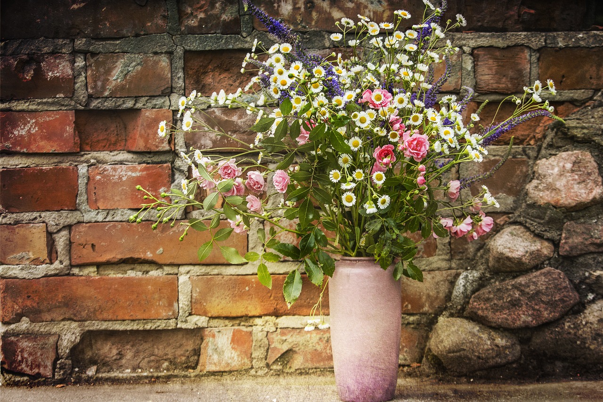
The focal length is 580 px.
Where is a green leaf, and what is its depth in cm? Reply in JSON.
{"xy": [292, 287], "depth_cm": 69.6}
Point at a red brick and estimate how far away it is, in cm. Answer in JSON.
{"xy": [144, 244], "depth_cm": 83.6}
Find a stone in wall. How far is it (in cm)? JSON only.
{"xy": [523, 300], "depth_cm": 79.2}
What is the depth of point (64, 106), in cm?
83.4
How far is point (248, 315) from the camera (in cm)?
83.9
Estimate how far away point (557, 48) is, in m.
0.839
